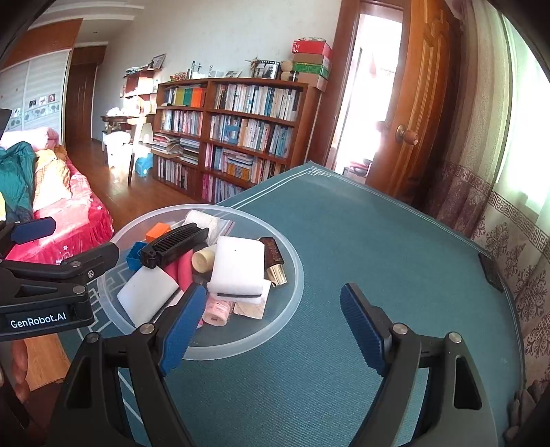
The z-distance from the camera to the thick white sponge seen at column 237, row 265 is 0.178 metres.
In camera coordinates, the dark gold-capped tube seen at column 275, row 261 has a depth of 0.225 metres.
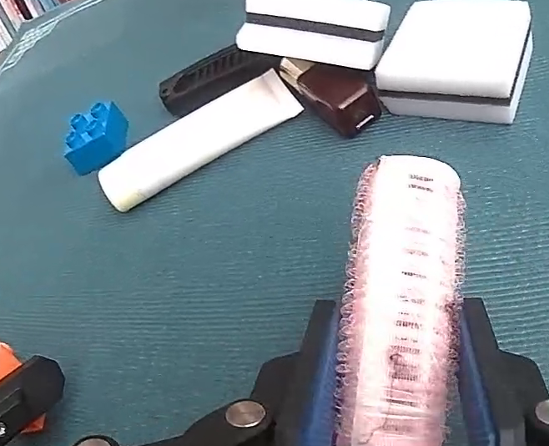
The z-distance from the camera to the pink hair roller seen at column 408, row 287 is 0.108 metres.
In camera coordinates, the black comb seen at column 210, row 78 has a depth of 0.258 metres.
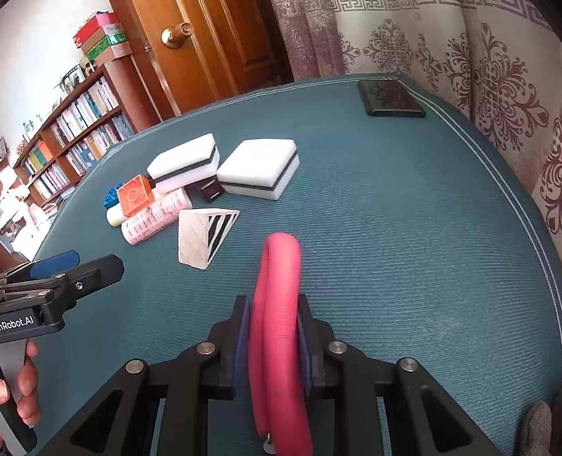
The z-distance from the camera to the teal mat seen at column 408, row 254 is 0.129 metres.
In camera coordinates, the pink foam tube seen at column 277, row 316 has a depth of 0.095 metres.
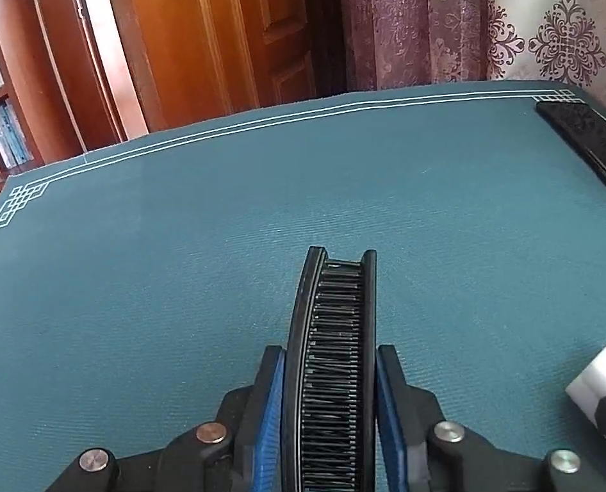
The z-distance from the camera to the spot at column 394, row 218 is 0.256 metres.
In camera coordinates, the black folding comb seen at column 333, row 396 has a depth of 0.106 metres.
